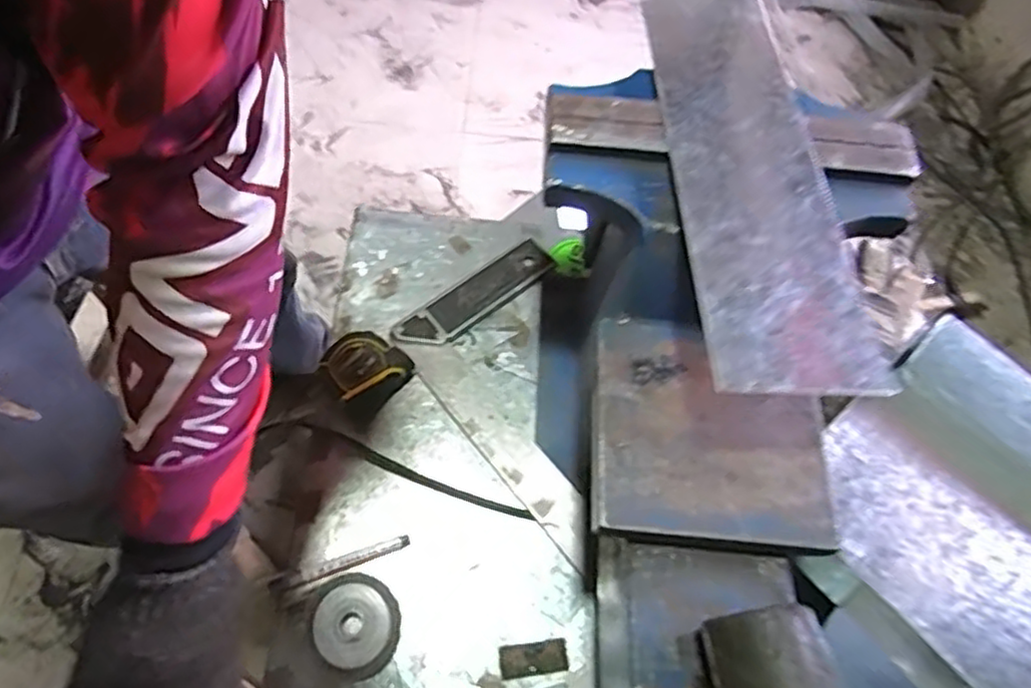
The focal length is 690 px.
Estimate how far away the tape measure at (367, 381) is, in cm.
65.0
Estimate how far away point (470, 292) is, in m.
0.70
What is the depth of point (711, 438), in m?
0.45
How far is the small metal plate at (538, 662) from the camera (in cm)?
55.7
